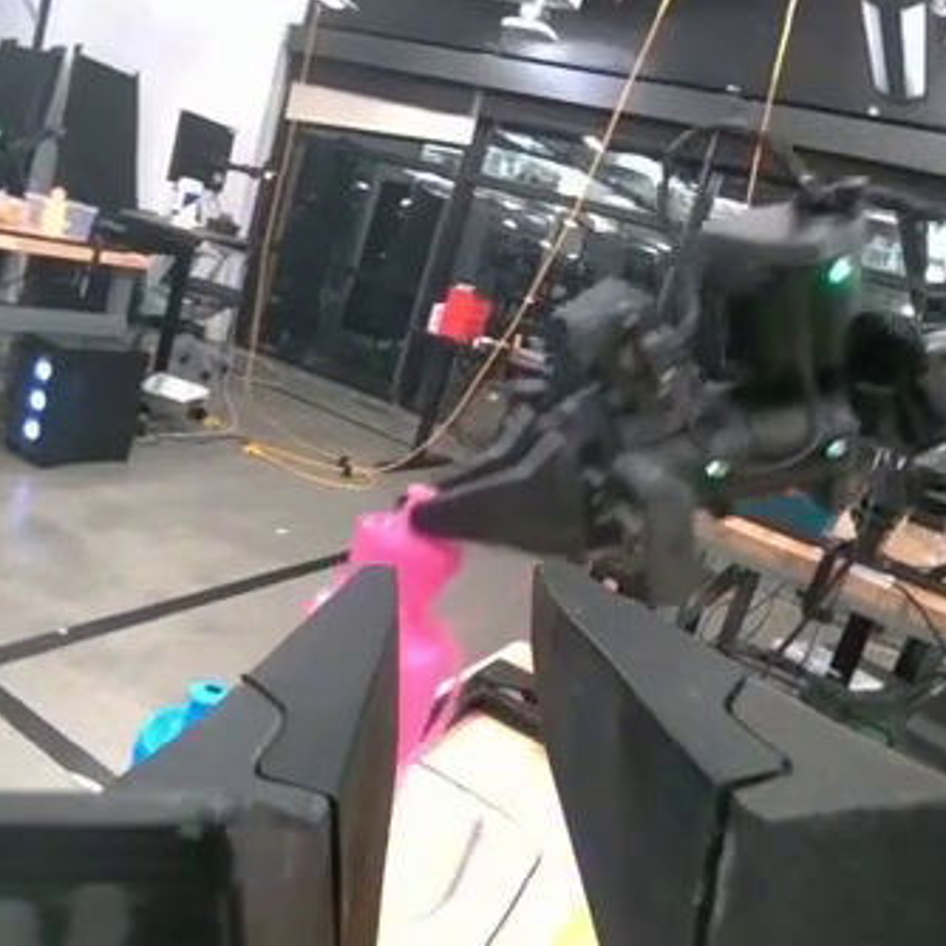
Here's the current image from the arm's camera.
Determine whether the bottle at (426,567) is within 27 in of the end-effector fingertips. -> Yes
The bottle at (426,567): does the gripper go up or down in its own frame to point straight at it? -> Down
